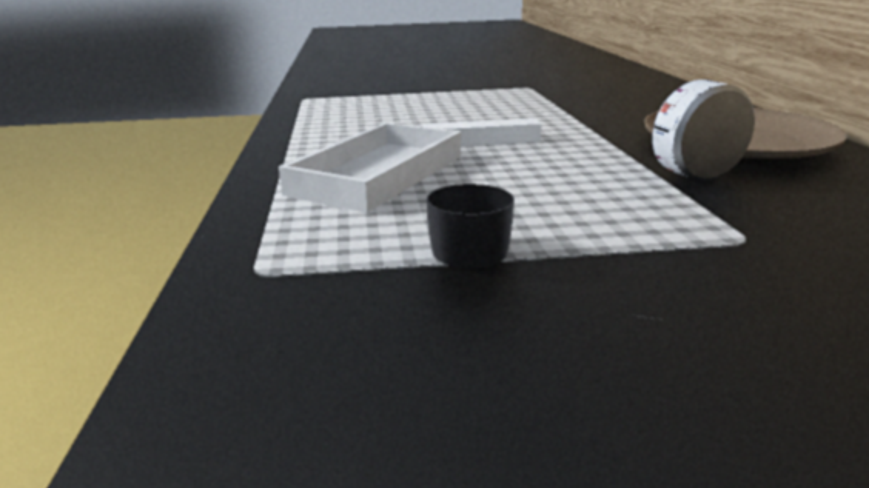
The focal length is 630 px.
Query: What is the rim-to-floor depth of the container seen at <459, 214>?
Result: About 0.034 m.
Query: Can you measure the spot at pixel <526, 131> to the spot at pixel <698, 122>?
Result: About 0.194 m.
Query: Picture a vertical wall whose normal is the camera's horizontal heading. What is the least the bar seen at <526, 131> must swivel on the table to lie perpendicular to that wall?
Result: About 82 degrees.
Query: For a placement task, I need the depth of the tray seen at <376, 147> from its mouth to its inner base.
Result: About 0.022 m.
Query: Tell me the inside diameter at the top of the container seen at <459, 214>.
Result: About 0.058 m.
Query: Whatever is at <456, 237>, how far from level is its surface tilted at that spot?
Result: About 86 degrees.
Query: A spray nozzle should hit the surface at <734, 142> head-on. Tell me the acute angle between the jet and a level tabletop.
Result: About 0 degrees.
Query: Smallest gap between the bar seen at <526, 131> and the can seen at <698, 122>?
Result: About 0.144 m.
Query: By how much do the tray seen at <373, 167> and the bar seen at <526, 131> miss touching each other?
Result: About 0.012 m.
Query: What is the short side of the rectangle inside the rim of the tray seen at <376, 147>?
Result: About 0.082 m.
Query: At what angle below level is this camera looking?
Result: About 25 degrees.
